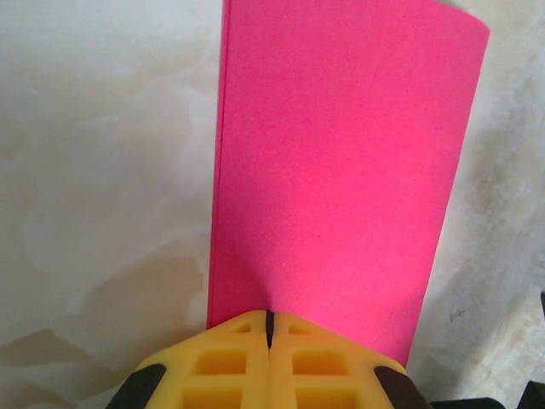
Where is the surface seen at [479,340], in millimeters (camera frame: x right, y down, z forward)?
(128, 80, 198)

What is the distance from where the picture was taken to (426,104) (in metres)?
0.110

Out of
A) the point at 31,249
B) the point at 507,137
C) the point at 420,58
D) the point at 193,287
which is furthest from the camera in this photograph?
the point at 507,137

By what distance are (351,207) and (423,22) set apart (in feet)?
0.195

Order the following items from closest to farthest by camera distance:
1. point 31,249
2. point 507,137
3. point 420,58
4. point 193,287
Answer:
point 31,249 → point 193,287 → point 420,58 → point 507,137

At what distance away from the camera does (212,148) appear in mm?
73

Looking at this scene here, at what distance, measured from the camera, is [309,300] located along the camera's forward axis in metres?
0.102

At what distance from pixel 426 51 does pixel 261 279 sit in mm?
86

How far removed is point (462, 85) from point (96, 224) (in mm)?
127

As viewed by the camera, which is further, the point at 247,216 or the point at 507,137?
the point at 507,137

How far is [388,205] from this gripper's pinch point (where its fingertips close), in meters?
0.056

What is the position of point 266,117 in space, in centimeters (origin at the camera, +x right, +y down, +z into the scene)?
(0.0, -2.1, 7.8)

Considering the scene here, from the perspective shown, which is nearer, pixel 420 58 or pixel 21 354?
pixel 21 354

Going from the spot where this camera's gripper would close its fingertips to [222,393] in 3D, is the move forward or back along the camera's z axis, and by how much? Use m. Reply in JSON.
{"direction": "back", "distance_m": 0.034}

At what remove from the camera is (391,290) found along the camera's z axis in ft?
0.416

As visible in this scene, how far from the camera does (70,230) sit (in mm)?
61

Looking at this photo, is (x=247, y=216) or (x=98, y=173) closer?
(x=98, y=173)

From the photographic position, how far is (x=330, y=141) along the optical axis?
0.298ft

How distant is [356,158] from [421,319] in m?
0.093

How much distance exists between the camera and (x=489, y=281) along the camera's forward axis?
0.184m

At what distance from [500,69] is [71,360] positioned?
0.567ft

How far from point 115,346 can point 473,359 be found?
211mm

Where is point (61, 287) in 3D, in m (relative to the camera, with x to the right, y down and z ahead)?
(-0.039, 0.015, 0.063)

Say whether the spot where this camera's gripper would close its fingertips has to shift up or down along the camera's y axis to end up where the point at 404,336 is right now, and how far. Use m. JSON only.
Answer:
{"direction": "down", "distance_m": 0.021}

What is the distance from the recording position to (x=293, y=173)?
8.7cm

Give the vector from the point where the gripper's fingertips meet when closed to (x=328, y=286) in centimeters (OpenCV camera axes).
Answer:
(1.9, -0.9, 1.2)

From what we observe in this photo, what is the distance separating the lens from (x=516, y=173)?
0.168 meters
